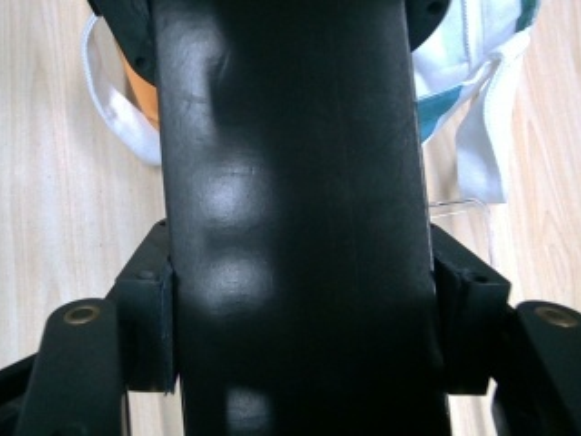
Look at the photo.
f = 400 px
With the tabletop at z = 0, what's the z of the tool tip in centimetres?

15.3 cm

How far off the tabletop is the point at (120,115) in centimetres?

2.8 cm

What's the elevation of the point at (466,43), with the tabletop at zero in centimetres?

8.2 cm

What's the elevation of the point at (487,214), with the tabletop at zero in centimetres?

0.0 cm

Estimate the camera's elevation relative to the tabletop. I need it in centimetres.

26.3 cm

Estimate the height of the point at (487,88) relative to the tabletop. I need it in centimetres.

10.8 cm

